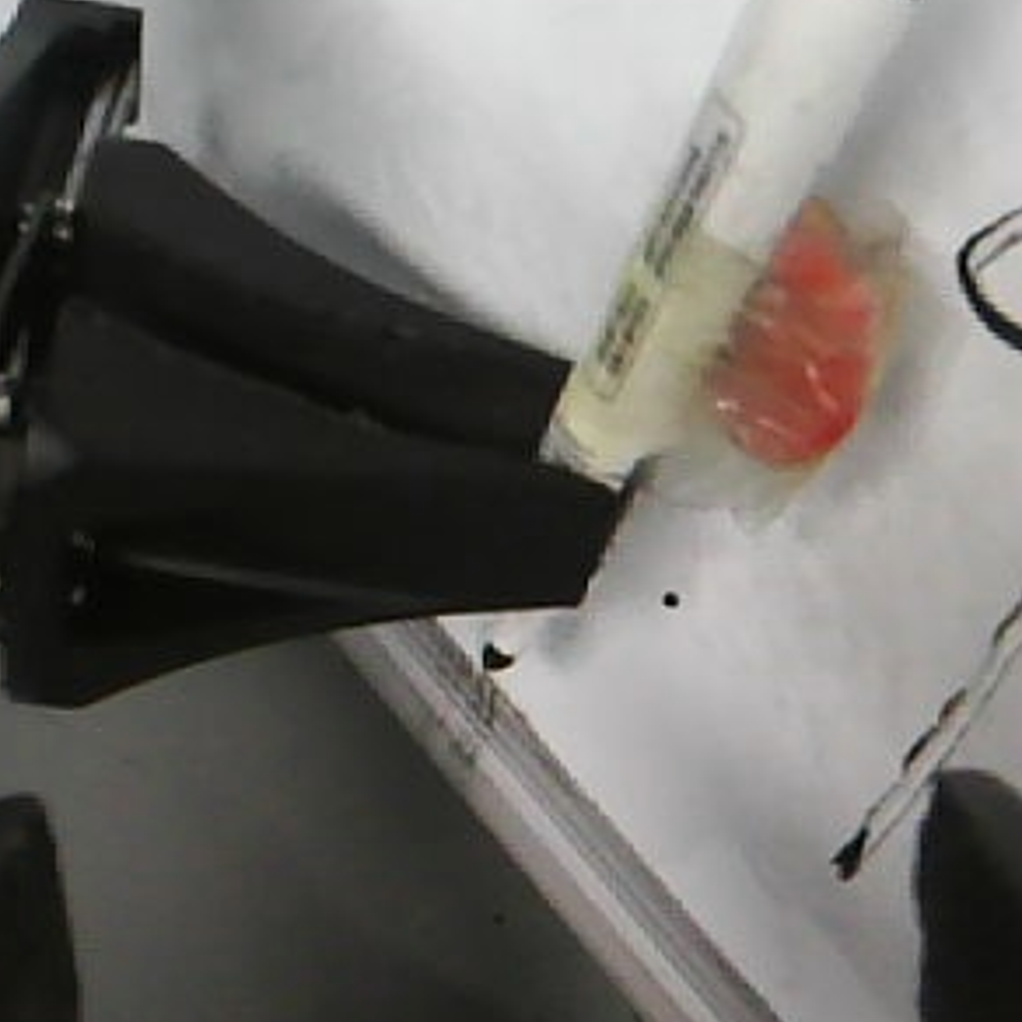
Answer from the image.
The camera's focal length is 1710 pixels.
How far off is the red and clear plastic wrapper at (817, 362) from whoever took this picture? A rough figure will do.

20 centimeters

